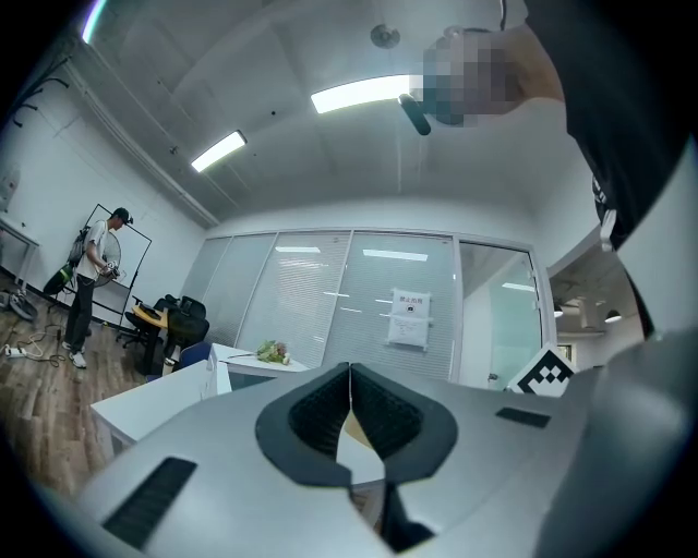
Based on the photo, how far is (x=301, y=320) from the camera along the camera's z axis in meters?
1.679

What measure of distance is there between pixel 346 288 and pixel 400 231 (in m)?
0.874

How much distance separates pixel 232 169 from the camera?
264.9 centimetres

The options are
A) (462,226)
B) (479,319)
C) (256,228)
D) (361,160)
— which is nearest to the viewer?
(479,319)

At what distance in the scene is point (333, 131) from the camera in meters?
1.899

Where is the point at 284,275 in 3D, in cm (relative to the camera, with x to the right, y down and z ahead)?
(-81.5, -5.3, 197.5)

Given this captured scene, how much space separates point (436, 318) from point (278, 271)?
187.6cm

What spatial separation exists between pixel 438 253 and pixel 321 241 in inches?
54.00

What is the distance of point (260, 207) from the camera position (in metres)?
2.784

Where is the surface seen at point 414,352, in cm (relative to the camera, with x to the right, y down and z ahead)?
(56.7, 63.5, 130.2)

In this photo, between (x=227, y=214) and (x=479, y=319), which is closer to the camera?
(x=479, y=319)

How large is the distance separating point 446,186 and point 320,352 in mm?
2588

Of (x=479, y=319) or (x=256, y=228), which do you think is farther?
(x=256, y=228)

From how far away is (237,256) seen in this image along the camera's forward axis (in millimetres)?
2421

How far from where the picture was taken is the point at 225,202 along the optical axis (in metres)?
3.360

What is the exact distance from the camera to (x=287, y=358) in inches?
29.61

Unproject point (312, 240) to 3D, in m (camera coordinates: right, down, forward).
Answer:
(-0.476, -0.506, 2.064)

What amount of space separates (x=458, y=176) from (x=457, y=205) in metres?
0.661

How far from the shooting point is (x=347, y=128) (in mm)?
1825

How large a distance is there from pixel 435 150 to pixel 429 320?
7.436 ft

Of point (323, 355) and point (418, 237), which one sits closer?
point (323, 355)

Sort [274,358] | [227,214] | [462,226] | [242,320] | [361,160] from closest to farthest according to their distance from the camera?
[274,358]
[462,226]
[242,320]
[361,160]
[227,214]

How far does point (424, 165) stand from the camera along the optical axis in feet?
6.696
